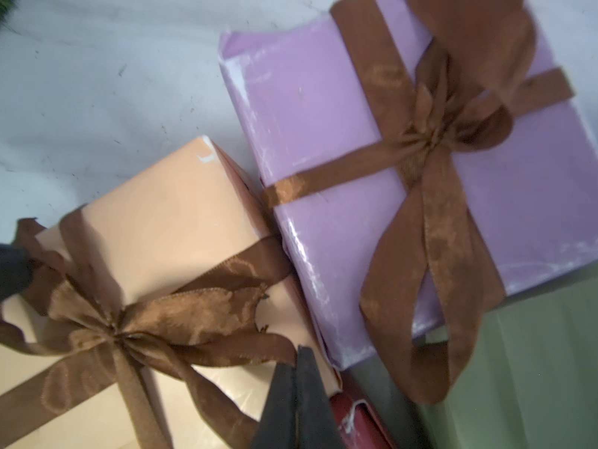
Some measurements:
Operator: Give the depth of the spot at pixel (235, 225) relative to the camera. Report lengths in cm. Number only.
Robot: 11.6
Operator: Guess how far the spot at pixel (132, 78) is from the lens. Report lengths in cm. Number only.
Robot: 18.6
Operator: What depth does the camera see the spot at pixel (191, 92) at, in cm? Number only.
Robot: 18.6
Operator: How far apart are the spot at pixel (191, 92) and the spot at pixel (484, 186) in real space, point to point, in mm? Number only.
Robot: 193
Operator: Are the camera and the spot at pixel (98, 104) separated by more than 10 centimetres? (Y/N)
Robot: Y
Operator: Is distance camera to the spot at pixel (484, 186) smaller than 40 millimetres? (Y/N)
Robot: N
